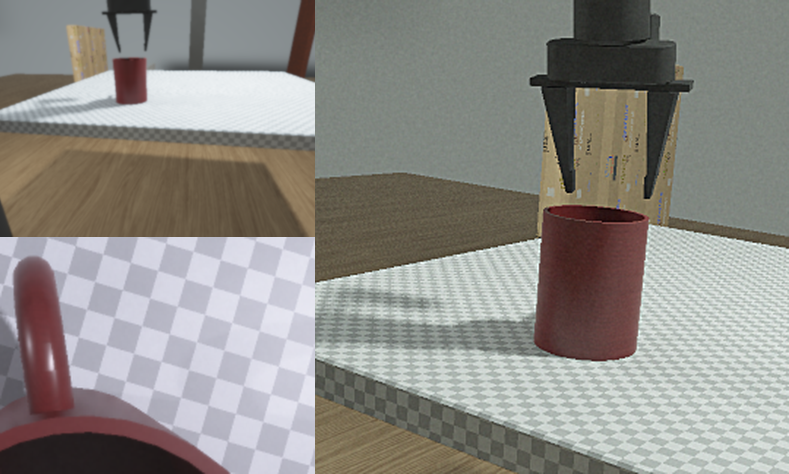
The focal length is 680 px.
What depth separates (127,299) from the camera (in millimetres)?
231

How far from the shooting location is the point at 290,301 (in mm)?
240

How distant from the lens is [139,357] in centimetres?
23.2

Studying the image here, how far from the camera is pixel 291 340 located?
24.0cm

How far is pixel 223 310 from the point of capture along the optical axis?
9.31 inches

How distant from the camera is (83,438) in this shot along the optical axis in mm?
225

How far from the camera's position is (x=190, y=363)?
9.24 inches

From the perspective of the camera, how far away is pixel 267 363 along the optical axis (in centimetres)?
23.9

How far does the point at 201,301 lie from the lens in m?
0.235
